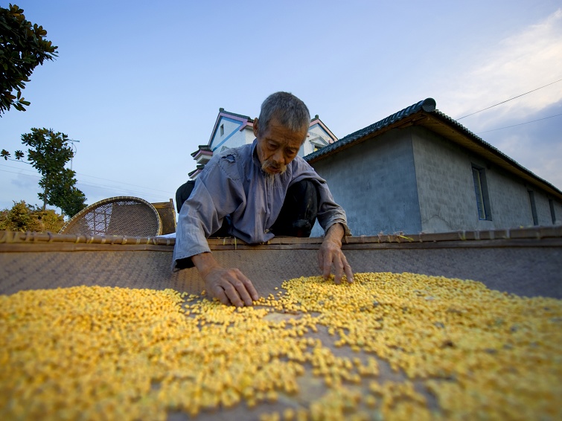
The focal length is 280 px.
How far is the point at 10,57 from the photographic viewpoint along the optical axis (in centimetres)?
356

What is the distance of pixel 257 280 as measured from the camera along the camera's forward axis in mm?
1845

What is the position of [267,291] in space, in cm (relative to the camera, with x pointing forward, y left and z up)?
(169, 8, -48)

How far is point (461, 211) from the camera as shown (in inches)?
241

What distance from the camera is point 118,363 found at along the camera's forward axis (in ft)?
2.50

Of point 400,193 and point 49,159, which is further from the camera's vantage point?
point 49,159

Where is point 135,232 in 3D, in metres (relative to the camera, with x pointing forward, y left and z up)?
(3.48, 1.79, -0.27)

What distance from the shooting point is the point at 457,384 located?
0.65 metres

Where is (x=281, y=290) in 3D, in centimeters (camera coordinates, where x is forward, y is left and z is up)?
(170, 0, -48)

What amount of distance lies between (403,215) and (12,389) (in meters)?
5.63

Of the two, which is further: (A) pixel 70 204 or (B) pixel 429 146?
(A) pixel 70 204

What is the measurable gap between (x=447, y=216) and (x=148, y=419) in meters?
6.34

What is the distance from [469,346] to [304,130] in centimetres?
151

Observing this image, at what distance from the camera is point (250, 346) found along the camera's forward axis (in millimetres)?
897

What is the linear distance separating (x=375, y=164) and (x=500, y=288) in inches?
192

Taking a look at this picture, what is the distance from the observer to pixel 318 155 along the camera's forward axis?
6820 millimetres

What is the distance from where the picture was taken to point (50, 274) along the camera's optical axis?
1321mm

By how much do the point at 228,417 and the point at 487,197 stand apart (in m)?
8.73

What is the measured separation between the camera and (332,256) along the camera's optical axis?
1.74 meters

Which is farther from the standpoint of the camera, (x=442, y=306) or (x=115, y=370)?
(x=442, y=306)

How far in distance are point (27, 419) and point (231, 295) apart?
0.84m

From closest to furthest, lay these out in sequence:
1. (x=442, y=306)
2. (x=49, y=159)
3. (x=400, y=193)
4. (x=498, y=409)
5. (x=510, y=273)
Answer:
(x=498, y=409) < (x=442, y=306) < (x=510, y=273) < (x=400, y=193) < (x=49, y=159)

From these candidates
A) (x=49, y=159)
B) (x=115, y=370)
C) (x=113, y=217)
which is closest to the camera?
(x=115, y=370)
